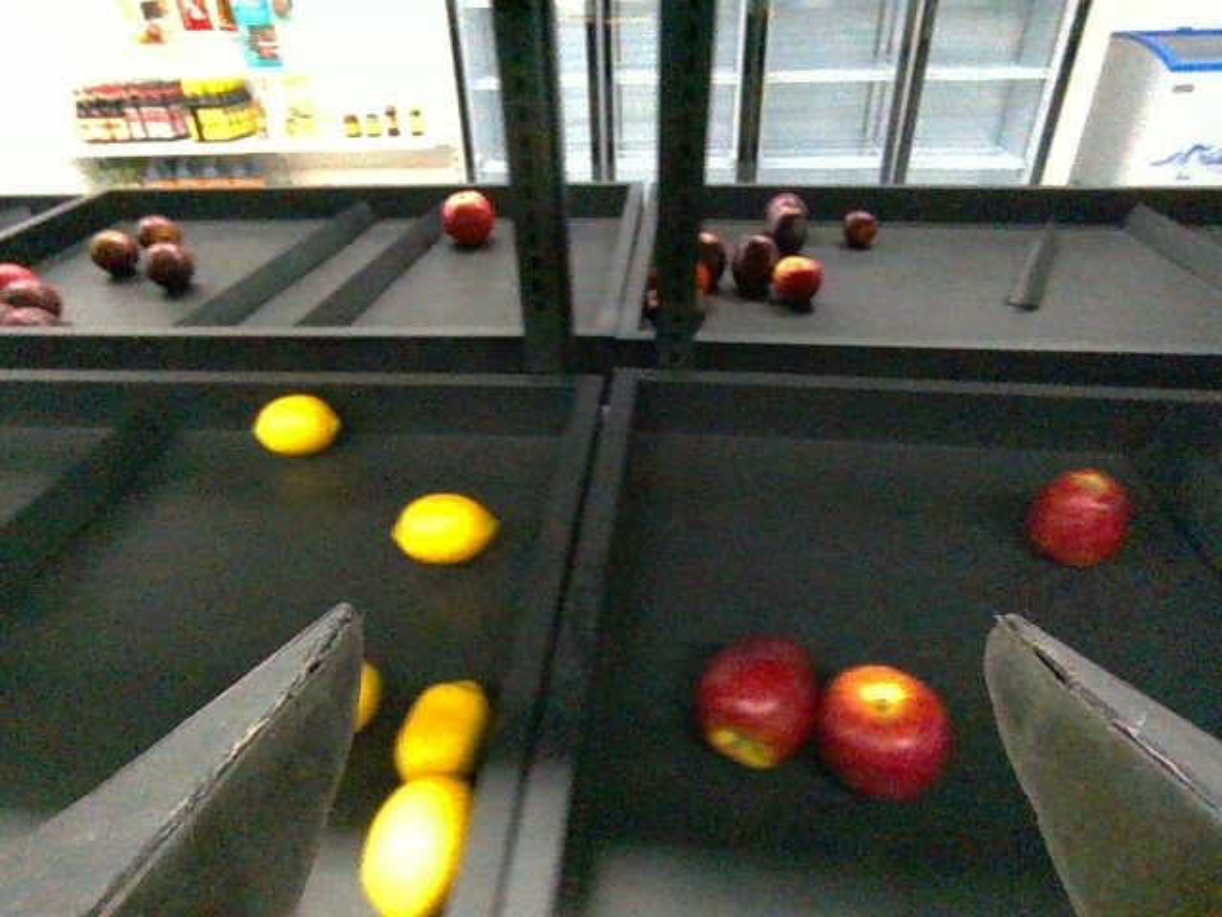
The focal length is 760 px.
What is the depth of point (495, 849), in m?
0.426
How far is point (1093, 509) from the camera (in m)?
0.664
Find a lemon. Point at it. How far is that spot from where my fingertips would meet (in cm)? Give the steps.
Where the fingertips would meet: at (671, 638), depth ≈ 10.0 cm
Lemon: at (443, 526), depth ≈ 69.5 cm
Forward = object depth - fingertip depth = 69.5 - 10.0 = 59.5 cm
Right of the fingertips ≈ -16.1 cm
Down from the fingertips ≈ 3.1 cm
Total distance = √(forward² + right² + down²) = √(59.5² + (-16.1)² + 3.1²) = 61.7 cm
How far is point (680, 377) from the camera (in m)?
0.857
